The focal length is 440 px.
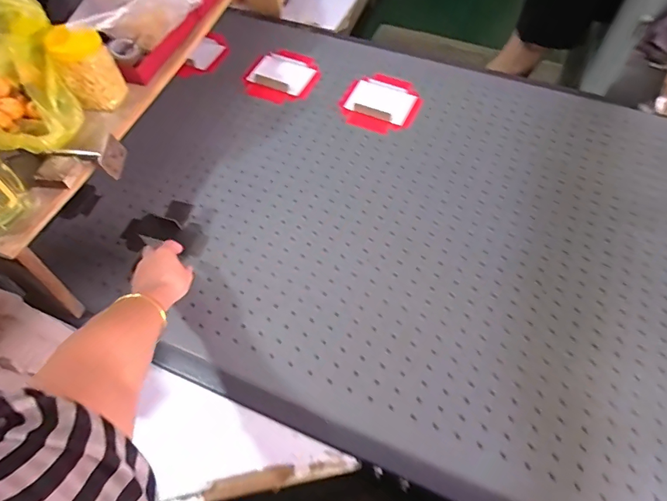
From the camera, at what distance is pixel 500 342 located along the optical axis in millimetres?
659

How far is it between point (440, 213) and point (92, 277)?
61.0 centimetres

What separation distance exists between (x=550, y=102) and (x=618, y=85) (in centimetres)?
26.5

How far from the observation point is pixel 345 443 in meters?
0.605

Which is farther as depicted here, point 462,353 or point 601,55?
point 601,55

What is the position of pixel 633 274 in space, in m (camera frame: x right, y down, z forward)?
(0.498, 0.039, 0.719)

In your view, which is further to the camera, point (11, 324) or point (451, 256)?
point (451, 256)

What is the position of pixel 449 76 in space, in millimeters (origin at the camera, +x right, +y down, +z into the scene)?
(255, -382, 962)

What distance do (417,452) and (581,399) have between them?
246mm

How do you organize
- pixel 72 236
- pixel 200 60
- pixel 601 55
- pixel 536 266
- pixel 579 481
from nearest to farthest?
pixel 579 481 < pixel 536 266 < pixel 72 236 < pixel 200 60 < pixel 601 55

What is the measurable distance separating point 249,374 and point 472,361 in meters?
0.330

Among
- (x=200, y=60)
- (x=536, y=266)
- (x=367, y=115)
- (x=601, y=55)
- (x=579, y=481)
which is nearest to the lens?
(x=579, y=481)

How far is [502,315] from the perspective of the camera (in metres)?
0.680

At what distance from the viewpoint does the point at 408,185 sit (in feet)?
2.709

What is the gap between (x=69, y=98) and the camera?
67.3cm

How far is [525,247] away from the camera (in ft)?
2.406

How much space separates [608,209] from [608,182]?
69 mm

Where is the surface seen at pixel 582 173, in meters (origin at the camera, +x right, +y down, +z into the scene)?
(0.476, -0.147, 0.831)

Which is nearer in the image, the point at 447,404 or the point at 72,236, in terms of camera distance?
the point at 447,404

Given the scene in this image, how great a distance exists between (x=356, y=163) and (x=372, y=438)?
1.626 feet

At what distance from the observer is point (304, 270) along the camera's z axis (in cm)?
74.2

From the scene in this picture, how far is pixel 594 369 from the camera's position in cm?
64.0

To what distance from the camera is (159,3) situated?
736mm
